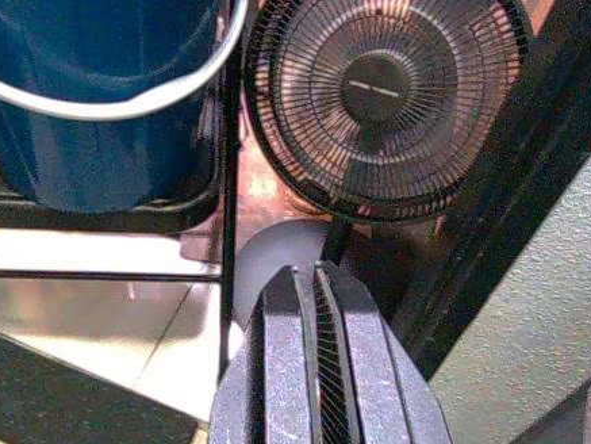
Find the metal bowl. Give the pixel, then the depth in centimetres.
I can't tell, because I don't see any metal bowl.
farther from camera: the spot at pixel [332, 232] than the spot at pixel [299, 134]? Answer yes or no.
yes
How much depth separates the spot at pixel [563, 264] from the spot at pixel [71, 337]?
48.7 cm
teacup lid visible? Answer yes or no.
no
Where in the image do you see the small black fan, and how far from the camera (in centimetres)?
[387, 95], 62.9 cm
